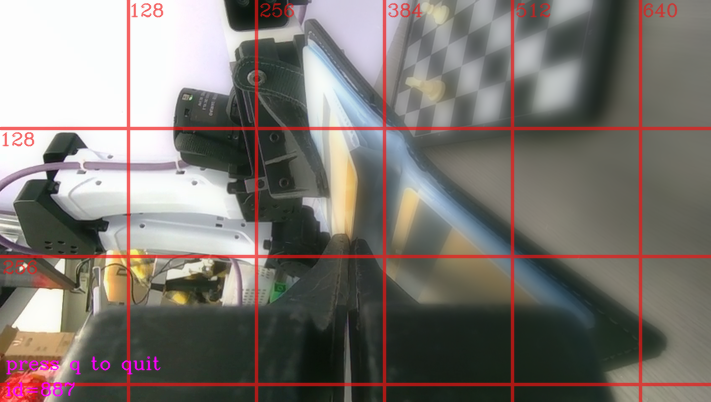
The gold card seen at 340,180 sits 2.6 cm from the gripper's fingertips.
